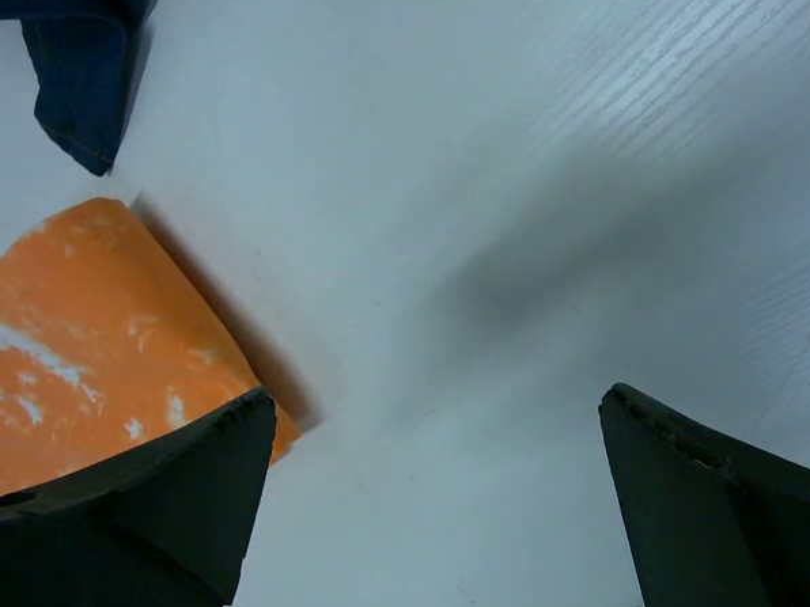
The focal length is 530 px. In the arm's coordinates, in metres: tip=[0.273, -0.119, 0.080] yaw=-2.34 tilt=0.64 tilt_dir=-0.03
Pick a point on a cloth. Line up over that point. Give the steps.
Cloth: at (79, 27)
Going straight down, the gripper lands at: (530, 298)
Gap right in the picture ≈ -0.232 m
Gap up in the picture ≈ 0.114 m
Picture right, in the arm's axes = (cos(yaw), sin(yaw)) = (cos(-2.34), sin(-2.34)) = (-0.696, -0.718)
Picture up, in the arm's axes = (-sin(yaw), cos(yaw)) = (0.718, -0.696)
Move = gap right × picture right + gap up × picture up = -0.232 × (-0.696, -0.718) + 0.114 × (0.718, -0.696) = (0.243, 0.087) m
New position = tip + move = (0.273, -0.119) + (0.243, 0.087) = (0.516, -0.032) m
Length of the move = √(0.243² + 0.087²) = 0.258 m
Lined up to begin with (within 0.02 m)? 0.258 ≥ 0.02, so no
